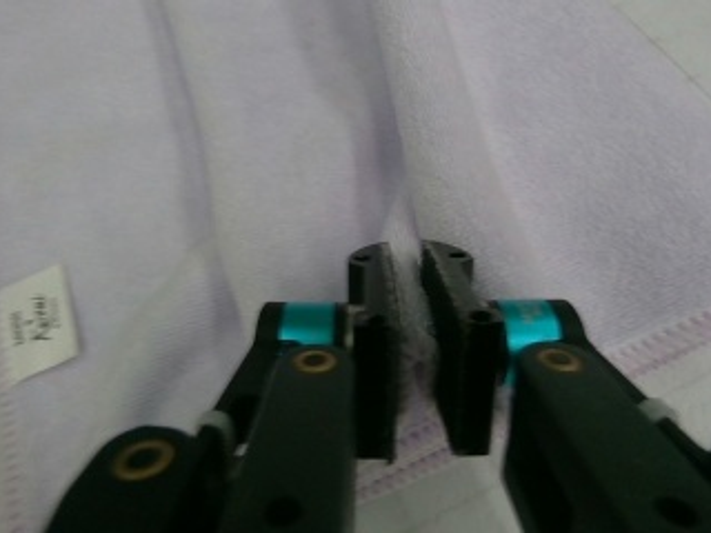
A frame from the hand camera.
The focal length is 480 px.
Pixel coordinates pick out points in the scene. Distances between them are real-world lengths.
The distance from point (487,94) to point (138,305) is 12.5 cm.
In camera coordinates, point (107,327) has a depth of 13.3 cm.
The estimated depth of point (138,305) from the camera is 13.5 cm.
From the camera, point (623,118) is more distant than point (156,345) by 3.9 cm.
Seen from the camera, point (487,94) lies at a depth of 15.6 cm.
